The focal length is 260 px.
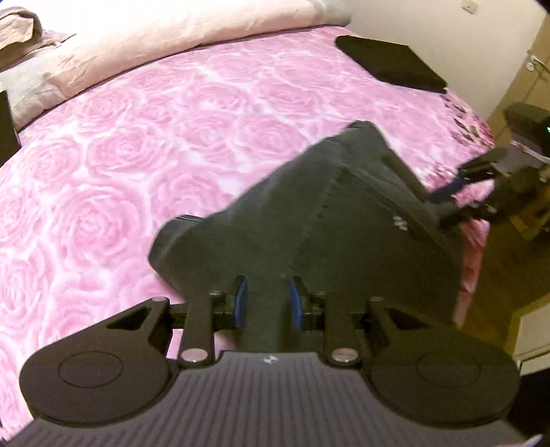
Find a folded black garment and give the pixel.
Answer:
(392, 63)

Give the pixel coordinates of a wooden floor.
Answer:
(498,275)

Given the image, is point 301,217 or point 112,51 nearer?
point 301,217

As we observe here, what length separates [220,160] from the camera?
12.19 inches

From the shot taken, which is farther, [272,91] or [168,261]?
[272,91]

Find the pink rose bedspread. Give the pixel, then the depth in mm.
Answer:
[137, 154], 289 mm

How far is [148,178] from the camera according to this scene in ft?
0.893

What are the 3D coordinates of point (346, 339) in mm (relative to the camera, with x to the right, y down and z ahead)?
(21, 34, 68)

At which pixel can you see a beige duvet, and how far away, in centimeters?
[171,37], 41.9 centimeters

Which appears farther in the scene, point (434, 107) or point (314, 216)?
point (434, 107)

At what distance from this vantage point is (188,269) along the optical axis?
207 millimetres

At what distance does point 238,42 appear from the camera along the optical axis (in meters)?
0.525

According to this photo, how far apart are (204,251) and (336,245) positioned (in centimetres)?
11.5

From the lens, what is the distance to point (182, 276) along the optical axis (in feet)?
0.675

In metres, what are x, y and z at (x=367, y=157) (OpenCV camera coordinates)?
(0.112, -0.081, 0.288)

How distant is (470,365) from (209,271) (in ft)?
0.628

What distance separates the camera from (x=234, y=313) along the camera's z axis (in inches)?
3.80

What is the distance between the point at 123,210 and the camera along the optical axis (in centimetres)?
24.2

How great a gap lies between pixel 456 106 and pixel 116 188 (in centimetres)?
92.1

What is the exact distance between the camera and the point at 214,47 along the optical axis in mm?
488

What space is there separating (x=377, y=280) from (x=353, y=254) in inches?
1.25
